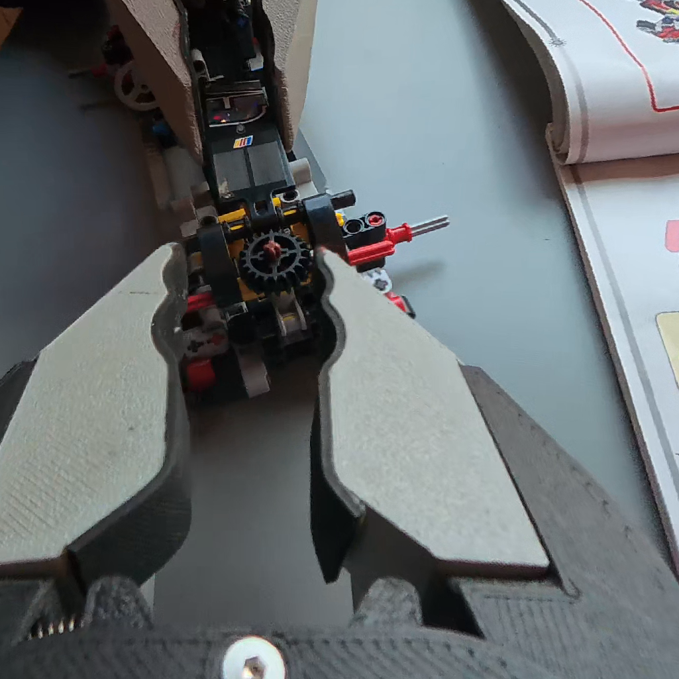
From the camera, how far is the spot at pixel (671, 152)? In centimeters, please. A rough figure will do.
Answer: Roughly 22 cm
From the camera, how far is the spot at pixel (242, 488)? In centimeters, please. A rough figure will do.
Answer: Roughly 17 cm
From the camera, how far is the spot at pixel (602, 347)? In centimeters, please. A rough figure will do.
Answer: Roughly 19 cm
